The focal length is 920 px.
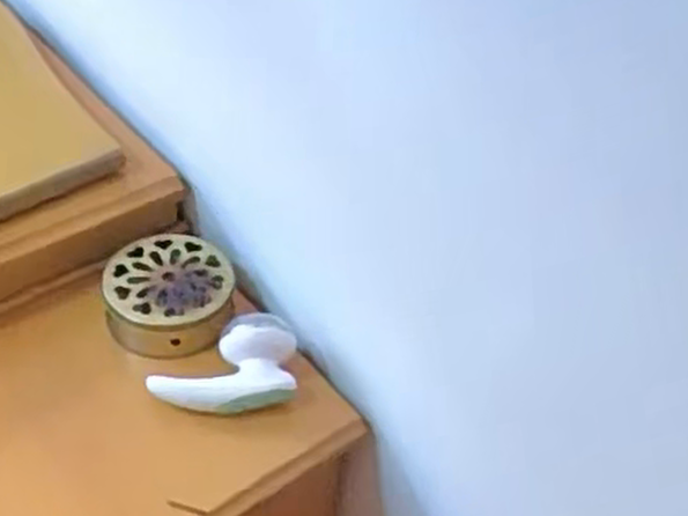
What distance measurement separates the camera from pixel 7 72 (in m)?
1.26

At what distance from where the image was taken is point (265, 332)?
97.5 centimetres

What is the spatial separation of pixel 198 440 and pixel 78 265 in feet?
0.88

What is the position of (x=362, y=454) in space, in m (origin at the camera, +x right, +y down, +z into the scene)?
(0.025, 0.260, 1.225)

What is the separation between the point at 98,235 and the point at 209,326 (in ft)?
0.59

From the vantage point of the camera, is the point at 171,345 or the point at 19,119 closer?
the point at 171,345

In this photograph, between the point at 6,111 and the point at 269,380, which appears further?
the point at 6,111

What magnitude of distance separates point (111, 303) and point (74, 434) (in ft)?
0.47

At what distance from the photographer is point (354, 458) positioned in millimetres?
1222

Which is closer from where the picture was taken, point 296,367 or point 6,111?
point 296,367

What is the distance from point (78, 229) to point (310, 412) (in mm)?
338

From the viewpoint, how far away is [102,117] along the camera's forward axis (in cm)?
120.1

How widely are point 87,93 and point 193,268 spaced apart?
1.089ft

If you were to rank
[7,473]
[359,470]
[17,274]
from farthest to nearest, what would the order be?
[359,470] → [17,274] → [7,473]

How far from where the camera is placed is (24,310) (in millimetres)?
1047

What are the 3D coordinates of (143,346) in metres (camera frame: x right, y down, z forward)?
(-0.217, 0.096, 1.011)

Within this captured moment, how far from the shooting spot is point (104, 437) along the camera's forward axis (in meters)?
0.97

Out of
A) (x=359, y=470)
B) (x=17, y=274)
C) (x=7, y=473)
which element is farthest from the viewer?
(x=359, y=470)

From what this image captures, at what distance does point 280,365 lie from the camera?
981 millimetres

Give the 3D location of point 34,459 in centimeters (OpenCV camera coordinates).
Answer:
(-31.4, 20.4, 94.6)

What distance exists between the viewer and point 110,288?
1017 millimetres

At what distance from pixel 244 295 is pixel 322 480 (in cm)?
30.1

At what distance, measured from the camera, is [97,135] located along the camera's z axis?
120.8cm
